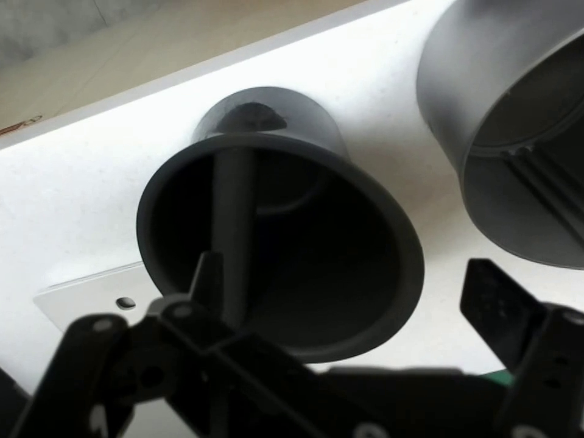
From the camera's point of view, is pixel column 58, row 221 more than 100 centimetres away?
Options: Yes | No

No

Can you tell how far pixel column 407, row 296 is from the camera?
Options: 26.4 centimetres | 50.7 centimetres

26.4 centimetres

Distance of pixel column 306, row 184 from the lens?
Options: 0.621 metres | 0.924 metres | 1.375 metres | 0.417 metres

0.417 metres

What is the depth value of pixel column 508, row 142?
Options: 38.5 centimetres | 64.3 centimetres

38.5 centimetres

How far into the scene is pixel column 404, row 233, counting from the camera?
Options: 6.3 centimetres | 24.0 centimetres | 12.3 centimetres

24.0 centimetres

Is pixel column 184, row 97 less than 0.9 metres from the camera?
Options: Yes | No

Yes

